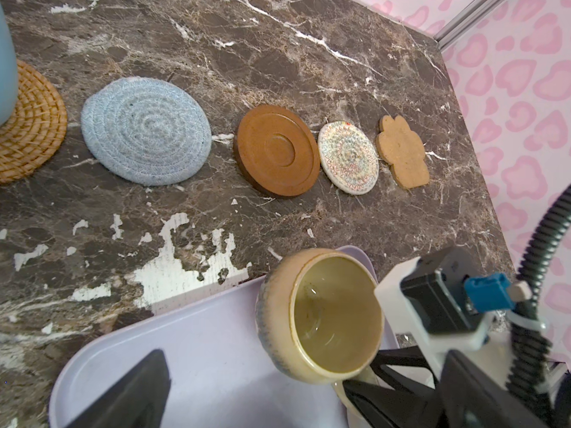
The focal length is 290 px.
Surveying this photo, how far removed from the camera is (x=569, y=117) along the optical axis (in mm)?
521

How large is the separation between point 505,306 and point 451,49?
794 mm

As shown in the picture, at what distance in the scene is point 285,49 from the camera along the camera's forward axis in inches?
15.70

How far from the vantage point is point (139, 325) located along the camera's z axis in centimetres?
23.0

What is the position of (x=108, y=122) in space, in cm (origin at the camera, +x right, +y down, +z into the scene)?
(-15.5, -7.6, 26.0)

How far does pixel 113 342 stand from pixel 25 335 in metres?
0.053

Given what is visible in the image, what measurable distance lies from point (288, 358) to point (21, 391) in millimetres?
173

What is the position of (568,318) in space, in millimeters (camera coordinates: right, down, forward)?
(564, 194, 546)

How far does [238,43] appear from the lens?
14.27 inches

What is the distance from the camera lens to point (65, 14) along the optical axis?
0.273 metres

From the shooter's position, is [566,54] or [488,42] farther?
[488,42]

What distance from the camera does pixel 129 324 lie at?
0.236 m

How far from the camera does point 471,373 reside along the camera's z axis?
0.078 m

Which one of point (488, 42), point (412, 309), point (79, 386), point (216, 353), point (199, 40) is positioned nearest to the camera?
point (412, 309)

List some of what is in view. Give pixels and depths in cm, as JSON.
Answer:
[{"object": "blue-grey coaster", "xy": [147, 132], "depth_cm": 27.3}, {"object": "orange coaster", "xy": [21, 141], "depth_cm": 22.9}]

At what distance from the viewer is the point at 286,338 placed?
0.206 m

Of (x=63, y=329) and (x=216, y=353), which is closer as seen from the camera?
(x=63, y=329)

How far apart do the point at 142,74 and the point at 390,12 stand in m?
0.568
